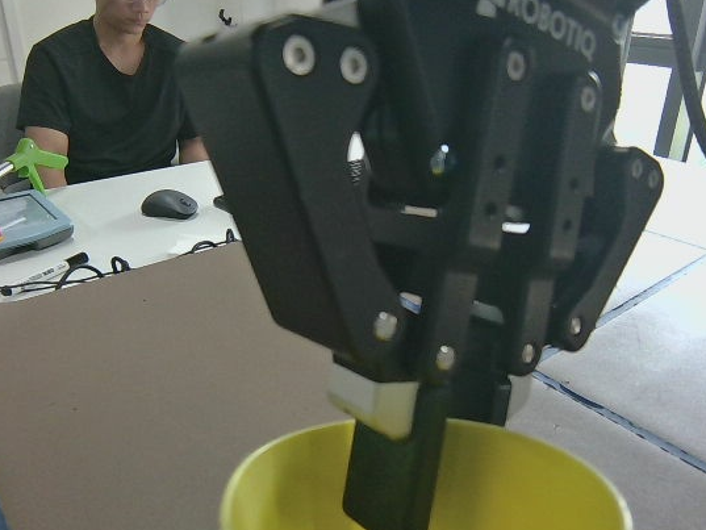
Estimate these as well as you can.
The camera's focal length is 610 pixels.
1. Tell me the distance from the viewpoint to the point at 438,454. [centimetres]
14 cm
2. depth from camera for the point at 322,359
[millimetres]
549 mm
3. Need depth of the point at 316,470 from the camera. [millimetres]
149 mm
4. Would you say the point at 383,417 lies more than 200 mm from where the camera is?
no
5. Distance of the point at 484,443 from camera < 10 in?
yes
